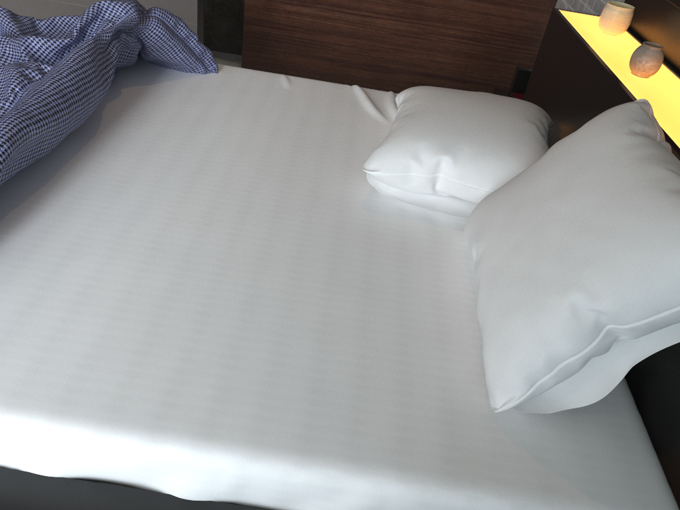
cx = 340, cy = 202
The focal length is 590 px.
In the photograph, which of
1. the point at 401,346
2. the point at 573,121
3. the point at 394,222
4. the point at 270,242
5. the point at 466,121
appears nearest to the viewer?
the point at 401,346

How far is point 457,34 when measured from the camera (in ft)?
9.68

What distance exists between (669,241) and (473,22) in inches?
91.4

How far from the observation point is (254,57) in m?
3.10

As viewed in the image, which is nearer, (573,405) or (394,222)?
(573,405)

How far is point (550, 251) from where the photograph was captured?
36.9 inches

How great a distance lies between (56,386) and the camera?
87cm

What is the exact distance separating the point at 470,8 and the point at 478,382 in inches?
90.6

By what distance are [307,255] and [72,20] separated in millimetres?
1198

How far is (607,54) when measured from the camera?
61.4 inches

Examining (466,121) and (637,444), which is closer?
(637,444)

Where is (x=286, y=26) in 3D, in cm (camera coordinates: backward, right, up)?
(-300, -27, 90)

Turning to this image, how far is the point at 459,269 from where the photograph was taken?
1.24 metres

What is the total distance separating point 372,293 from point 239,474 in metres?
0.43

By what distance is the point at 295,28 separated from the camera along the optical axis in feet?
9.84

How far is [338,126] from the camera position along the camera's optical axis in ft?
5.69

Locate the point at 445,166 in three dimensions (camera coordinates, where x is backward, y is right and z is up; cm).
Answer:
(-136, 24, 8)

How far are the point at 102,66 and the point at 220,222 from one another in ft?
1.84

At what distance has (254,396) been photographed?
35.7 inches

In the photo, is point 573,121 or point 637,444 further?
point 573,121

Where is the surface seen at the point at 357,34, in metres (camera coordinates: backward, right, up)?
(-2.99, 0.09, 0.86)

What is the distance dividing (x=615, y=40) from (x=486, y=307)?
110 centimetres

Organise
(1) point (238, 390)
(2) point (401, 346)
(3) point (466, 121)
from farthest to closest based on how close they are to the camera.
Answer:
(3) point (466, 121) → (2) point (401, 346) → (1) point (238, 390)
